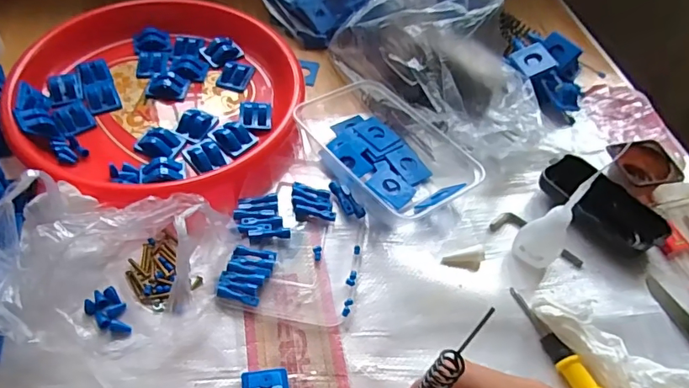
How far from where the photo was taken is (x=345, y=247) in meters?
0.432

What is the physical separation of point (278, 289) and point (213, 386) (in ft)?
0.302

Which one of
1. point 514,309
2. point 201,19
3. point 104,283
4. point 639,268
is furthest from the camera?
point 201,19

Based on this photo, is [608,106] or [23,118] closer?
[23,118]

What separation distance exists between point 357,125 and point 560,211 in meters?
0.209

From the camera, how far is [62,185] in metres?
0.381

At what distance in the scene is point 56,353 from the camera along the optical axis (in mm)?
335

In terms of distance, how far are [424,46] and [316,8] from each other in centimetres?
16.9

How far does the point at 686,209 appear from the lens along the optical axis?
0.519 metres

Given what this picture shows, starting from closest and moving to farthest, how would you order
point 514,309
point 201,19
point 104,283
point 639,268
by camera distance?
point 104,283 → point 514,309 → point 639,268 → point 201,19

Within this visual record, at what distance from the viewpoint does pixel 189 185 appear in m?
0.434

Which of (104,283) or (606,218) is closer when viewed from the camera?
(104,283)

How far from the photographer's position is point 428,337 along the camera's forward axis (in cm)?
39.3

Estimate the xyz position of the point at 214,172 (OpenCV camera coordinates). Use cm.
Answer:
(-12.4, -2.0, 45.1)

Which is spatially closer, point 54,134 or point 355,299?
point 355,299

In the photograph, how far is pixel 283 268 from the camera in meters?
0.411

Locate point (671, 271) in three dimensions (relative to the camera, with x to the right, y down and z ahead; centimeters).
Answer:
(28.1, 6.9, 46.7)

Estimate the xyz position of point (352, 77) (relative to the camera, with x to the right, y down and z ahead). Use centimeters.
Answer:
(0.6, -13.5, 58.5)

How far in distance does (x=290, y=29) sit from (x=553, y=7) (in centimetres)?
36.4

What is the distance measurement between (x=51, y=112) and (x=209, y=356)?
310 millimetres

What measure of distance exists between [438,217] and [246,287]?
7.68 inches

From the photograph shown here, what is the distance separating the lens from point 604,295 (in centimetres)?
44.2

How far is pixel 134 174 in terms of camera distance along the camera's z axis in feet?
1.460
